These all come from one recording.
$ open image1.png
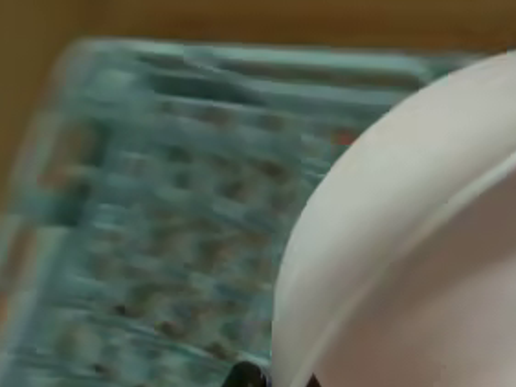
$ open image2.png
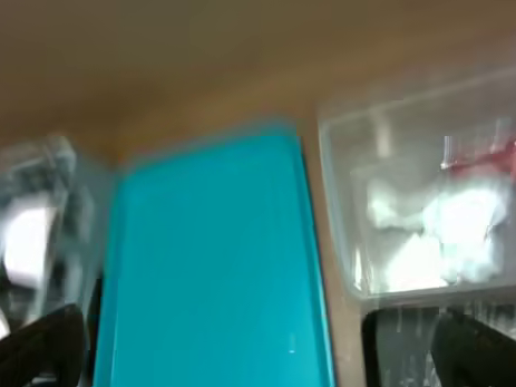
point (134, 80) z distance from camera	0.586 metres.
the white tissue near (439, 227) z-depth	0.371 metres.
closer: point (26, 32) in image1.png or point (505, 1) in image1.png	Point (505, 1) in image1.png.
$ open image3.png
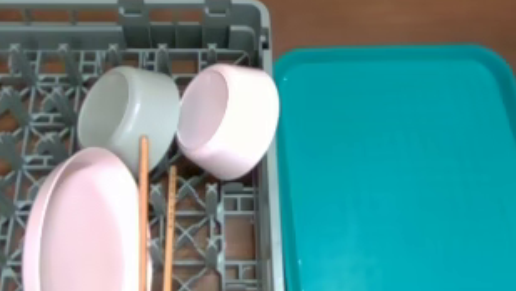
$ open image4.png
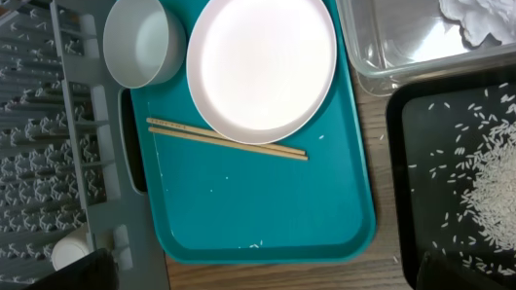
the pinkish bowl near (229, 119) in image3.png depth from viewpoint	0.495 metres.
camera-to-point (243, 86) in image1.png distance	0.483 metres.
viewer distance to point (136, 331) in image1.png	0.509 metres.
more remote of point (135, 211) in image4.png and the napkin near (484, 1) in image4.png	Point (135, 211) in image4.png.
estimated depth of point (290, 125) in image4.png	0.344 metres.
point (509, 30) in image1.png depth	0.443 metres.
